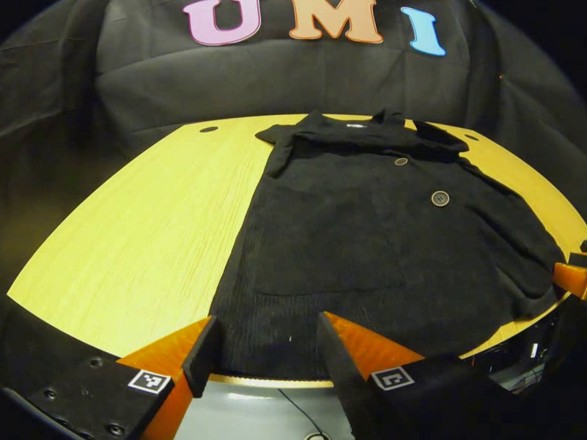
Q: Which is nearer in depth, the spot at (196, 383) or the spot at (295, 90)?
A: The spot at (196, 383)
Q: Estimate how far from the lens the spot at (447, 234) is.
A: 20.3 centimetres
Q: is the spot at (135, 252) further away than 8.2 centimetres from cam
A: Yes
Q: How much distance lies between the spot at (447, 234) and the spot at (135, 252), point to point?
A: 32.1 centimetres
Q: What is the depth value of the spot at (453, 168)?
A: 31.8 centimetres
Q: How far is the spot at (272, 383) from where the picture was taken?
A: 10.8 centimetres
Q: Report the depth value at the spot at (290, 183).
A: 29.1 centimetres
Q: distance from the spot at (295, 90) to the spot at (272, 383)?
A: 80.9 centimetres
